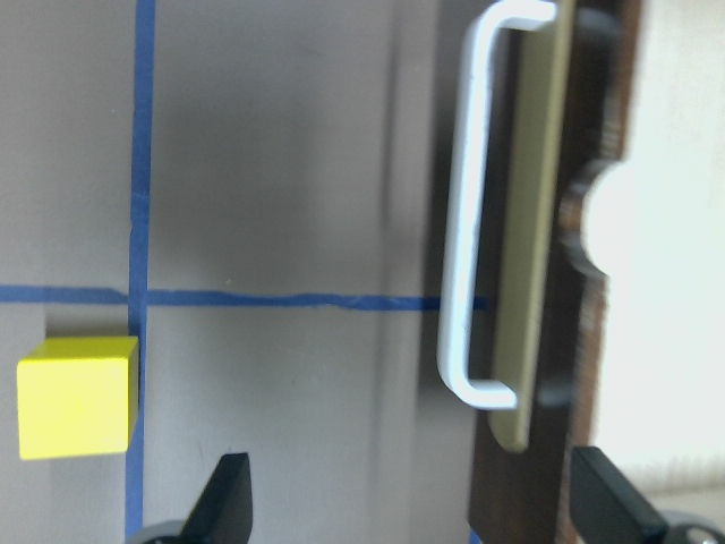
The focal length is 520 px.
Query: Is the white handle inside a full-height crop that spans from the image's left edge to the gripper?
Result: no
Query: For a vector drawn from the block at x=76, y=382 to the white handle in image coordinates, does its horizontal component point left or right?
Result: right
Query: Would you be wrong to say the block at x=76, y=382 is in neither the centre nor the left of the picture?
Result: yes
